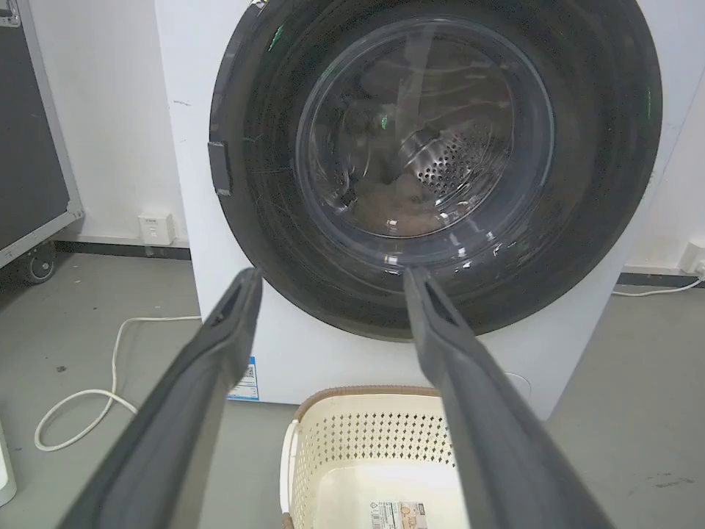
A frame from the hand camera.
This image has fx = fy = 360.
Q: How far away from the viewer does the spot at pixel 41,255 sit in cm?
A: ~99.0 cm.
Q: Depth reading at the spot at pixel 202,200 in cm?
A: ~46.2 cm.
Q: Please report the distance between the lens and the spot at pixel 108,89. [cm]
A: ~91.3 cm.
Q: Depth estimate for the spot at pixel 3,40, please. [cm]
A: ~73.1 cm.
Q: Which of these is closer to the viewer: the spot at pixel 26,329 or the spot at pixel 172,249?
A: The spot at pixel 26,329.
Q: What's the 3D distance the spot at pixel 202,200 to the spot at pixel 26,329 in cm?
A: ~75.4 cm.
